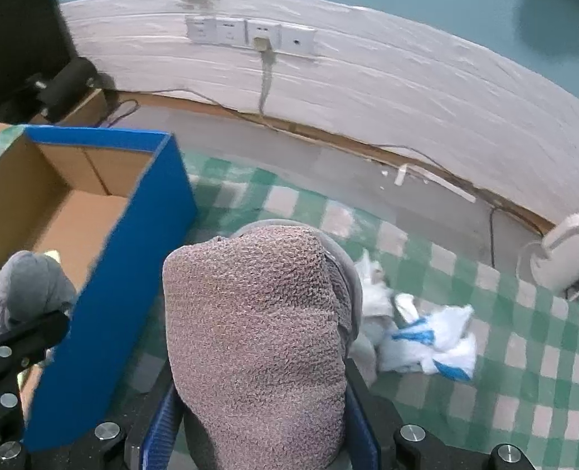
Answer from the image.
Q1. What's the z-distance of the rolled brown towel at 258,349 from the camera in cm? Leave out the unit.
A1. 8.3

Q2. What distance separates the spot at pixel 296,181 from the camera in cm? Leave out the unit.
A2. 87.9

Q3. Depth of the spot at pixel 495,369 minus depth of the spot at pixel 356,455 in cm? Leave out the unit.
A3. 22.0

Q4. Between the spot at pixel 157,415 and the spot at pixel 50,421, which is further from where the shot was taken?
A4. spot at pixel 50,421

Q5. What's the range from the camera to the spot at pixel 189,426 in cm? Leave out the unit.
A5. 8.2

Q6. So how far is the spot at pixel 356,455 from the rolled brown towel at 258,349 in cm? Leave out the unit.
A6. 4.0

